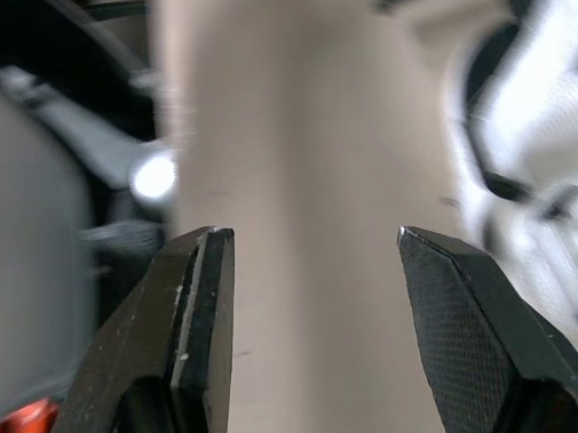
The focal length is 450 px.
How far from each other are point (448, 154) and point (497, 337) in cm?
11.1

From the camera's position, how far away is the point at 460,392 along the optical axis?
0.074m

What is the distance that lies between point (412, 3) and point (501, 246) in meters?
0.111

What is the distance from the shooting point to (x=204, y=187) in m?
0.199

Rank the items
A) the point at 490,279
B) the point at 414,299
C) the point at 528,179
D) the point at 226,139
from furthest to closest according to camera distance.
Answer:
the point at 226,139
the point at 528,179
the point at 414,299
the point at 490,279

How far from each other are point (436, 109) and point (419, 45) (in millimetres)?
32

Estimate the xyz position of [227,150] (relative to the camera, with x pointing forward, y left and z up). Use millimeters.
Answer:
(201, 28, 30)

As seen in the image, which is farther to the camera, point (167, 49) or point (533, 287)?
point (167, 49)

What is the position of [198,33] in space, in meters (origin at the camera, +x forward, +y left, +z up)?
(0.230, 0.048, 0.097)

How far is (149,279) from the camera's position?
0.241 ft

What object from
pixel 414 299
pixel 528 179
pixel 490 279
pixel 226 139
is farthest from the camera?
pixel 226 139

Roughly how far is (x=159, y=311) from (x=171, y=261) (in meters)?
0.013

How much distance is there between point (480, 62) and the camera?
0.547ft

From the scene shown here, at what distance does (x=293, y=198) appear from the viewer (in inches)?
7.17

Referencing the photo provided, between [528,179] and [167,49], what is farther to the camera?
[167,49]

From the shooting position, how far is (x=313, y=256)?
0.172 m

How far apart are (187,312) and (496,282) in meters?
0.048

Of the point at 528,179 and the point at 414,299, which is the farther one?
the point at 528,179

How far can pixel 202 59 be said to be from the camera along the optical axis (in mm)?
223

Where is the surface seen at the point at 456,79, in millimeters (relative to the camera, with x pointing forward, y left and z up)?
(170, -64, 53)

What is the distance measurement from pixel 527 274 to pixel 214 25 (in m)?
0.185

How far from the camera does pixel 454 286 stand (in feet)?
0.246

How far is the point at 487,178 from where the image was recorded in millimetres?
153
